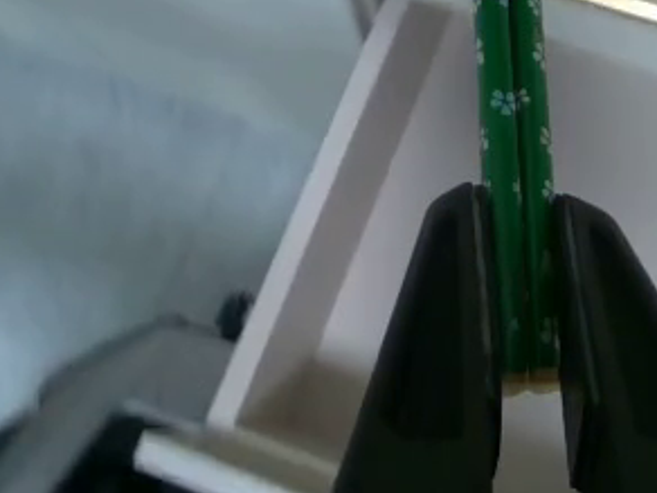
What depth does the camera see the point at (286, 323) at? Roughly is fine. That's 21 inches.
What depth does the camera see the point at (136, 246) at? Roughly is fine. That's 45 inches.
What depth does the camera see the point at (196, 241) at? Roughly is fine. That's 44 inches.
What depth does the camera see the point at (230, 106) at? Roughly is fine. That's 39 inches.
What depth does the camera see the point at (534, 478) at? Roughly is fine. That's 22 inches.
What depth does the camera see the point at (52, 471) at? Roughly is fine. That's 31 inches.
